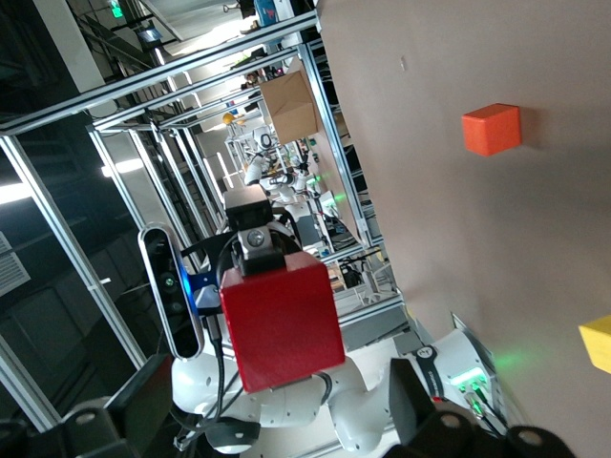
gripper aperture needed for the red block at [281, 314]? Reply in plain English.
From the image, the width of the red block at [281, 314] is estimated at 0.044 m.
How far is the orange cube from me, looking through this camera? Reply in plain English.
The orange cube is at a depth of 0.450 m.
How far would I have to move to get from the orange cube at [491, 128] to the red block at [281, 314] in a straight line? Reply in plain English.
The red block at [281, 314] lies at a distance from the orange cube at [491, 128] of about 0.414 m.
Checking: how far is the red block at [281, 314] from my camera right now? Reply in plain English.
The depth of the red block at [281, 314] is 0.150 m.
